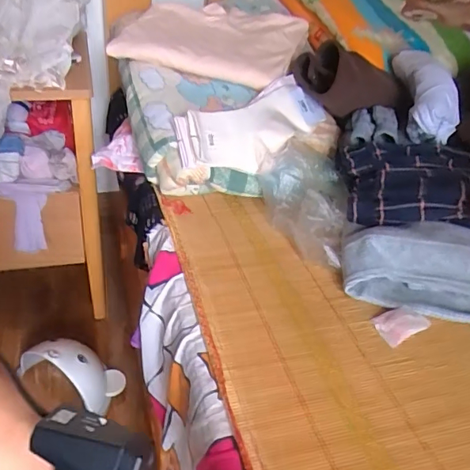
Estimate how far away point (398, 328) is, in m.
0.498
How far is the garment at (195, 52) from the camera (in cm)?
85.4
